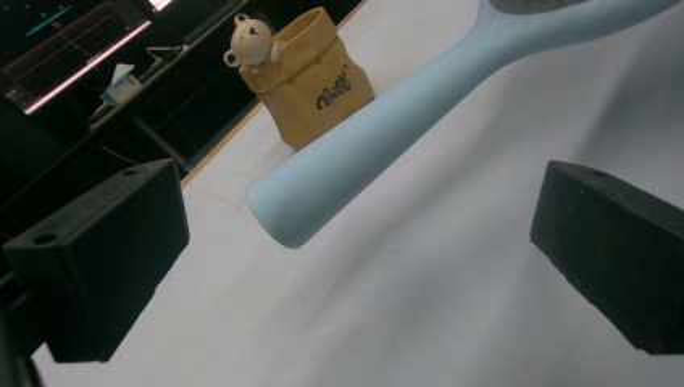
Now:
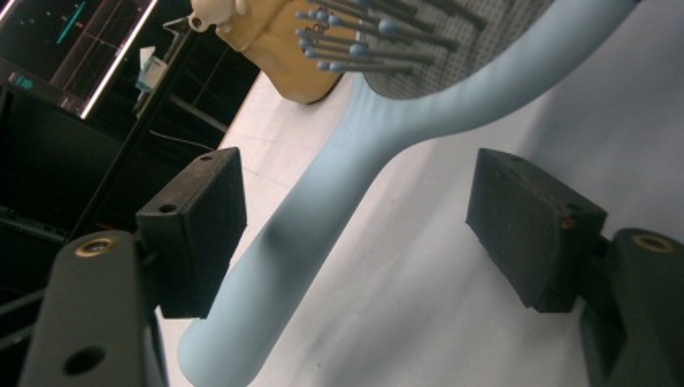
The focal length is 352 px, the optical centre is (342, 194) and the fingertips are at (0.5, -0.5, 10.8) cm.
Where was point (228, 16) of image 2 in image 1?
[260, 61]
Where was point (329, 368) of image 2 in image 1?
out of view
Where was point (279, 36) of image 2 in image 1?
[300, 88]
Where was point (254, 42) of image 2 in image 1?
[275, 88]
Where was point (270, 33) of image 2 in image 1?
[292, 84]
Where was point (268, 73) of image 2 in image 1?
[277, 117]
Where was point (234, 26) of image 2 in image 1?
[262, 70]
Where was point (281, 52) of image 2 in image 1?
[297, 102]
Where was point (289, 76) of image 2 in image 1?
[297, 124]
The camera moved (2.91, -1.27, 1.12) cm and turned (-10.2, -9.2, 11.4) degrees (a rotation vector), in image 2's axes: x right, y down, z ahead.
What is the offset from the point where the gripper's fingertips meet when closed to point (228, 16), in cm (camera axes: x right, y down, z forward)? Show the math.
Same point in image 1: (260, 61)
Lens distortion: small
With the camera's turn undone = (260, 61) rotated by (10.2, 9.2, -11.4) degrees = (281, 4)
Disparity in x = 281 − 228 = 53 px
Pixels from centre = 281 − 342 = -61 px
Depth = (focal length × move right − pixels from centre × move ahead) ÷ disparity = (352 × 2.91 − (-61) × 1.12) ÷ 53 = (1024.32 − (-68.32)) ÷ 53 = 1092.64 ÷ 53 = 20.6 cm
Right of the camera ≈ -6.8 cm
Down from the camera ≈ -10.5 cm
Offset = (right, down, depth) − fingertips = (-6.8, -10.5, 20.6) − (0.5, -0.5, 10.8) = (-7.3, -10.0, 9.8) cm
Would the fingertips close on that exact spot? no
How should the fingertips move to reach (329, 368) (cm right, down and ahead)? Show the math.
Same point in image 1: out of view, so can't triangulate
Estimated depth ≈ 13.4 cm
Right of the camera = (x − centre x) × depth ÷ focal length = (329 − 342) × 13.4 ÷ 352 = -0.5 cm
Down from the camera = (y − centre y) × depth ÷ focal length = (368 − 194) × 13.4 ÷ 352 = 6.6 cm
Offset = (right, down, depth) − fingertips = (-0.5, 6.6, 13.4) − (0.5, -0.5, 10.8) = (-1.0, 7.1, 2.6) cm
Would the fingertips close on that exact spot? no
